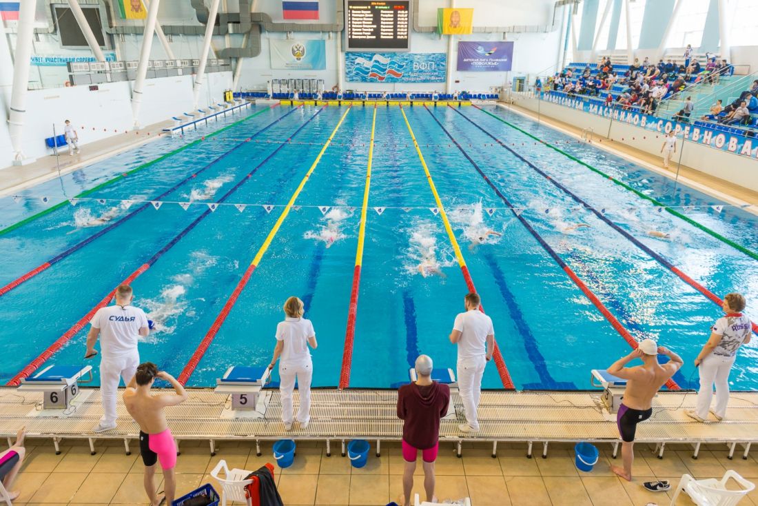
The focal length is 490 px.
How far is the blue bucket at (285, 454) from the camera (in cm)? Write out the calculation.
Opposite edges: (284, 439), (284, 468)
Physical span ≈ 21.2 cm
Span in pixels = 468 − 439 = 29 px
Depth = focal length × physical span ÷ span in pixels = 490 × 21.2 ÷ 29 = 358.2 cm
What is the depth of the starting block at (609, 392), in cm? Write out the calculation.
Opposite edges: (608, 373), (608, 412)
Physical span ≈ 31.2 cm
Span in pixels = 412 − 373 = 39 px
Depth = focal length × physical span ÷ span in pixels = 490 × 31.2 ÷ 39 = 392.0 cm
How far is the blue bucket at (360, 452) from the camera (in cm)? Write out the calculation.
Opposite edges: (358, 439), (358, 468)
Physical span ≈ 20.9 cm
Span in pixels = 468 − 439 = 29 px
Depth = focal length × physical span ÷ span in pixels = 490 × 20.9 ÷ 29 = 353.1 cm
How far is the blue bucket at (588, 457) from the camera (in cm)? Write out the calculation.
Opposite edges: (586, 442), (586, 472)
Physical span ≈ 21.8 cm
Span in pixels = 472 − 442 = 30 px
Depth = focal length × physical span ÷ span in pixels = 490 × 21.8 ÷ 30 = 356.1 cm
